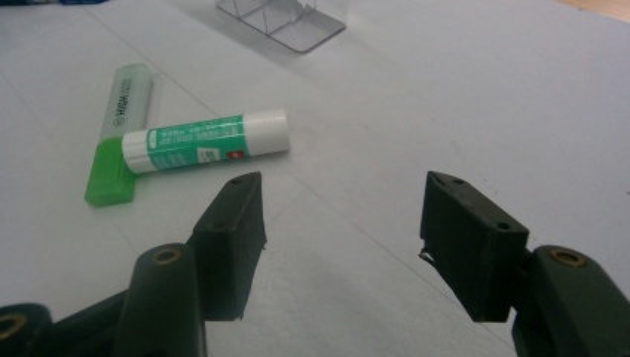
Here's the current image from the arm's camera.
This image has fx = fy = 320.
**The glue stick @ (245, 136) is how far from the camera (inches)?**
Approximately 7.4 in.

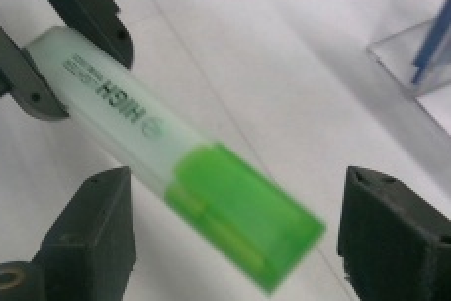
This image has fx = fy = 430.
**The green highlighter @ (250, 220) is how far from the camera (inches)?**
Approximately 4.5 in.

